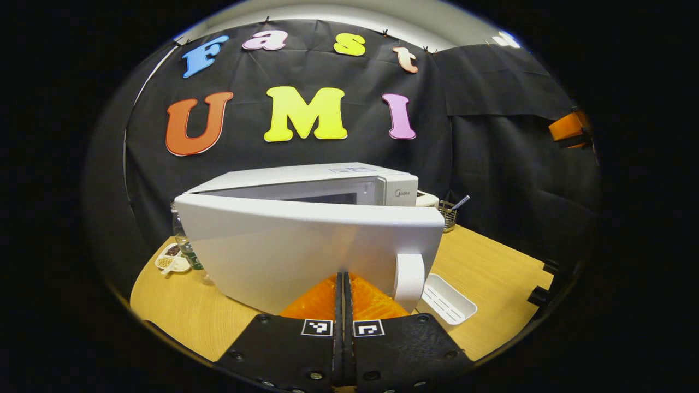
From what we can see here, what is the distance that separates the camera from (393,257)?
131 mm

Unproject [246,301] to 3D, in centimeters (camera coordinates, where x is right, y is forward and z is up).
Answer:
(-16.4, 19.7, -18.7)

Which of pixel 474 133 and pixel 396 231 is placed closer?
pixel 396 231

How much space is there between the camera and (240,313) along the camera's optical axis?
202 millimetres

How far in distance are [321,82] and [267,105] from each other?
269 millimetres

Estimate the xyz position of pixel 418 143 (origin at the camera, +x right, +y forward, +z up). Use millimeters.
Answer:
(360, 812, 328)

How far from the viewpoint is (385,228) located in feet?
0.402

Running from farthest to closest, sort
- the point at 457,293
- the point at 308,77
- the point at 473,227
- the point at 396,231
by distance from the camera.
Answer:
the point at 473,227 > the point at 308,77 > the point at 457,293 > the point at 396,231

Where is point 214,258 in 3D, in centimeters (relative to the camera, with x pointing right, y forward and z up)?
(-16.4, 15.5, -8.3)

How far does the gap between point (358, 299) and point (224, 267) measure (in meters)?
0.176

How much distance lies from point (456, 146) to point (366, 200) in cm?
90.3

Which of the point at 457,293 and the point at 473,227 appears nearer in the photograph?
the point at 457,293

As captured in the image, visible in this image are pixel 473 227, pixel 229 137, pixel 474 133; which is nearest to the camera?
pixel 229 137

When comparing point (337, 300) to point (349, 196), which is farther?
point (349, 196)

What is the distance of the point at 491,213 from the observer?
0.863 metres

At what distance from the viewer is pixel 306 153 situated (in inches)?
25.28

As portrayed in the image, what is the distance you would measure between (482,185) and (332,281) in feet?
3.583

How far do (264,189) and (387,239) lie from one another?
0.593 ft

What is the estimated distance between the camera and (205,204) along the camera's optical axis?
129 millimetres

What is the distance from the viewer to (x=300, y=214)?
12.6 centimetres

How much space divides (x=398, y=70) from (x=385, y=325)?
1.132 metres

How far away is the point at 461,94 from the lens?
0.727 m

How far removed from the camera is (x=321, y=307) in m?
0.088
